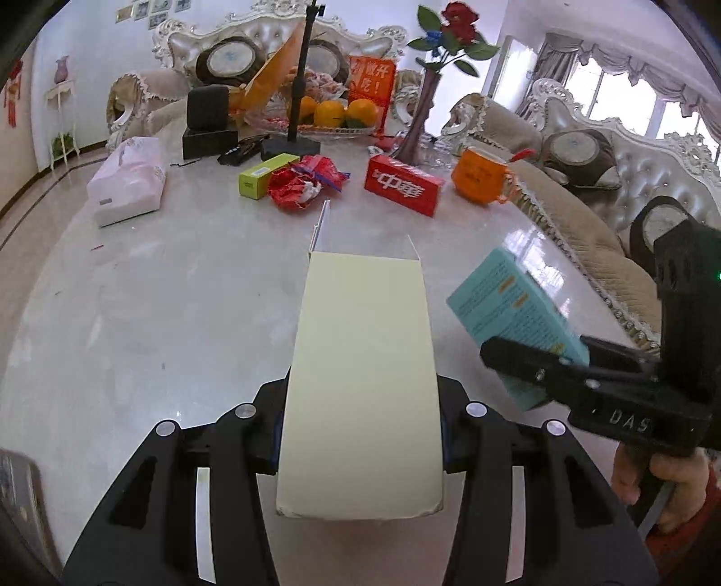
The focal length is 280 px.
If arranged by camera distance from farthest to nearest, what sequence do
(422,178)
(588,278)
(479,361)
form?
(588,278) → (422,178) → (479,361)

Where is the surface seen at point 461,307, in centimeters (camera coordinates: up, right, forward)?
(-0.8, 5.9, 15.4)

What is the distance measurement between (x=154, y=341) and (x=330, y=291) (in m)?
0.139

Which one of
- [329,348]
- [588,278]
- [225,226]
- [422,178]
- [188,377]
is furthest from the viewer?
[588,278]

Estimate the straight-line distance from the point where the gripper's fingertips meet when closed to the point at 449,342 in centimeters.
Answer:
9.5

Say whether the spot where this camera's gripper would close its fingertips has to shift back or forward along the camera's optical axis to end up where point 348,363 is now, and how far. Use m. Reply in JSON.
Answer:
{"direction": "back", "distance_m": 0.051}

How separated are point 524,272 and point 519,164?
111.1cm

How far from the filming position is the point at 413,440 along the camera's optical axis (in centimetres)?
6.6

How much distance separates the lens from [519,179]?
2.835 ft

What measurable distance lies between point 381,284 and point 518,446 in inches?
2.80

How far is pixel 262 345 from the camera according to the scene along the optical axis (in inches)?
6.52

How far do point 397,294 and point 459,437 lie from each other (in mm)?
52

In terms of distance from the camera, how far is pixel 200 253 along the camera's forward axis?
0.694 feet

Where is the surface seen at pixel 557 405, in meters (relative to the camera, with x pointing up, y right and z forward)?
(-0.092, 0.161, 0.170)

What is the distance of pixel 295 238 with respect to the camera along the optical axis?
25.0cm

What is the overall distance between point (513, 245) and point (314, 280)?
343mm

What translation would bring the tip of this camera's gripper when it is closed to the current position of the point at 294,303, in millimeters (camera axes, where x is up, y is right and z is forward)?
(28, -46, 65)

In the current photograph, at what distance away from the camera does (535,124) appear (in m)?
1.246

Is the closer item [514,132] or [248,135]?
[248,135]

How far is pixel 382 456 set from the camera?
0.205 ft

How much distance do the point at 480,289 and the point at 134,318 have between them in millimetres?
231

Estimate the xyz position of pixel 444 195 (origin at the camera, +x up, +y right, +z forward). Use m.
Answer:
(0.157, 0.135, 0.410)

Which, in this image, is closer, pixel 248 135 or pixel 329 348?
pixel 329 348

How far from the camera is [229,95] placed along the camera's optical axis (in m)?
0.381

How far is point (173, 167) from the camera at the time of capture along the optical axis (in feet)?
1.078

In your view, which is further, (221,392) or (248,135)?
(248,135)

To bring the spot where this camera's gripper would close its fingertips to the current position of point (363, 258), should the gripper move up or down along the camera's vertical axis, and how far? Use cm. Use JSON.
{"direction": "up", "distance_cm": 4.8}
